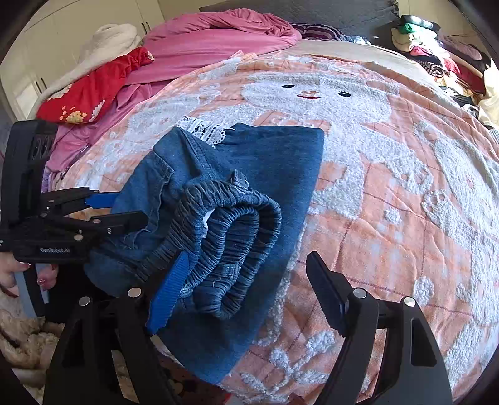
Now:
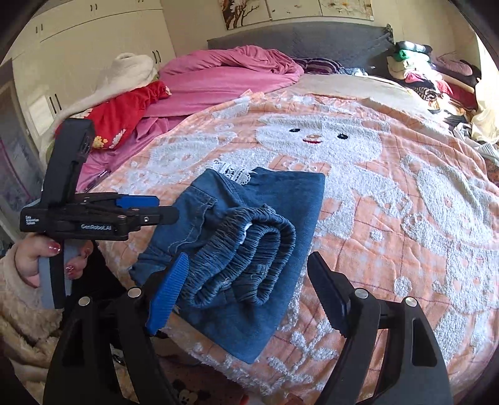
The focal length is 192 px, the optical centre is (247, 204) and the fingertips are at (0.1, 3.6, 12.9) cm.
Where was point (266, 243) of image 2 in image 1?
[240, 226]
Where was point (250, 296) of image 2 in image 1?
[212, 310]
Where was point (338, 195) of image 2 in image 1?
[342, 158]
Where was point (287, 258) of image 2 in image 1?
[267, 252]
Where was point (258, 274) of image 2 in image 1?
[224, 278]
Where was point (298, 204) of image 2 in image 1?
[288, 167]
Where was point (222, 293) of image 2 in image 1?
[181, 301]
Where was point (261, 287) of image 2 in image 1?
[231, 293]
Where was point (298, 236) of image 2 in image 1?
[286, 216]
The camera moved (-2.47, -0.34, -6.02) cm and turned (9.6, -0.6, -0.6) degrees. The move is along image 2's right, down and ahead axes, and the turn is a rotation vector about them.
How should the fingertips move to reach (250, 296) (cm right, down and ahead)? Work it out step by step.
Match in image 1: (212, 310)
Lens distortion: significant, but it mostly cancels in the depth
Without the rotation = (212, 310) rotated by (-9.6, 0.6, 0.6) degrees = (209, 356)
Disparity in y = 356 - 296 = 60 px
Pixels from centre = 356 - 204 = 152 px
Depth = (focal length * move down - pixels from centre * move ahead) / disparity = (192 * (-0.34) - 152 * (-6.02)) / 60 = (-65.28 - (-915.04)) / 60 = 849.76 / 60 = 14.2 cm
Right of the camera: about 0.2 cm
Down from the camera: about 7.3 cm
From the fingertips = (right, down, depth) - fingertips = (0.2, 7.3, 14.2) - (0.1, 3.6, 12.9) = (0.1, 3.7, 1.3) cm
Is that point where the fingertips would close? no
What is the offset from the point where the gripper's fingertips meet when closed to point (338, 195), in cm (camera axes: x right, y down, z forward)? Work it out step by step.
Match in image 1: (342, 158)
Lens distortion: too large to triangulate
Estimated depth: about 24.4 cm
Right of the camera: about 12.6 cm
Down from the camera: about -1.4 cm
From the fingertips = (right, down, depth) - fingertips = (12.6, -1.4, 24.4) - (0.1, 3.6, 12.9) = (12.5, -5.0, 11.5) cm
Is that point where the fingertips would close? no
